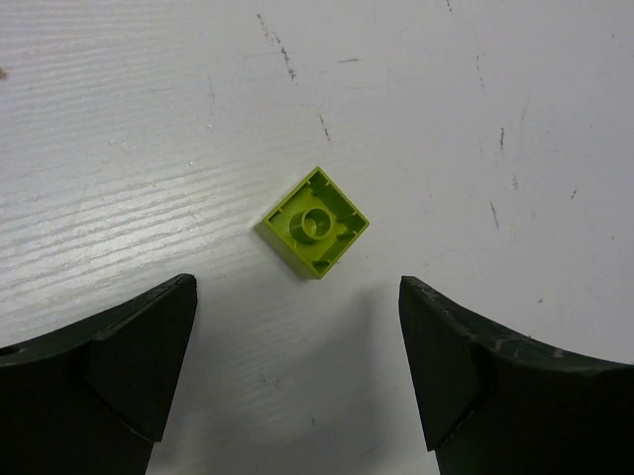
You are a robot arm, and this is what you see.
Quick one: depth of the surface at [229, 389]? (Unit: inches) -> 6.1 inches
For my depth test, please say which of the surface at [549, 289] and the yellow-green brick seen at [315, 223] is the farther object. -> the surface at [549, 289]
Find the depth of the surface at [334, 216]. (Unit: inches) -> 6.5 inches
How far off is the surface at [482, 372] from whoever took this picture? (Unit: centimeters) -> 7.6 centimeters
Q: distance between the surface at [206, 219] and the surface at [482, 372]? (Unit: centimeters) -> 11.7 centimeters
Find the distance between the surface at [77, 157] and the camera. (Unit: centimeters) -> 14.4 centimeters
